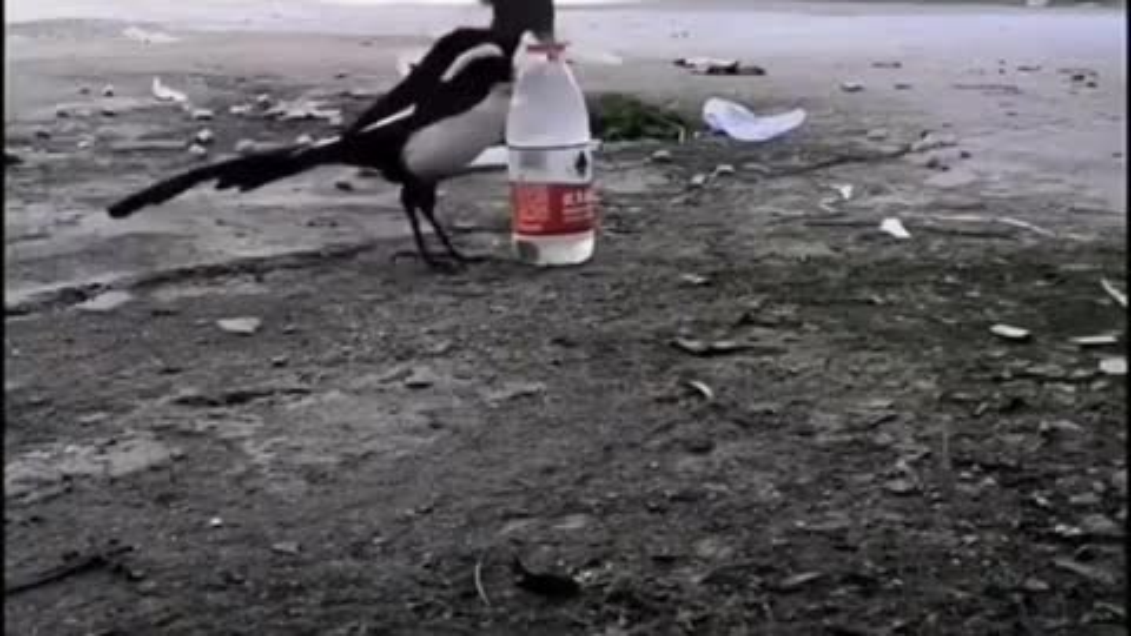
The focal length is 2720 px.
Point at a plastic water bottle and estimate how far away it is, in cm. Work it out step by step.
Location: (550, 163)
Edges: (543, 45), (557, 265)
Span in pixels = √((557 − 543)² + (265 − 45)²) = 220 px
Physical span ≈ 17.9 cm
Distance from the camera = focal length × physical span ÷ span in pixels = 2720 × 17.9 ÷ 220 = 221.3 cm
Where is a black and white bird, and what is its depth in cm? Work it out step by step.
Location: (397, 133)
Edges: (118, 217), (510, 90)
Span in pixels = √((510 − 118)² + (217 − 90)²) = 412 px
Physical span ≈ 33.2 cm
Distance from the camera = focal length × physical span ÷ span in pixels = 2720 × 33.2 ÷ 412 = 219.2 cm
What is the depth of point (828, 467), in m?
1.71
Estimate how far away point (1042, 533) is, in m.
1.60
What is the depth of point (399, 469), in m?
1.73
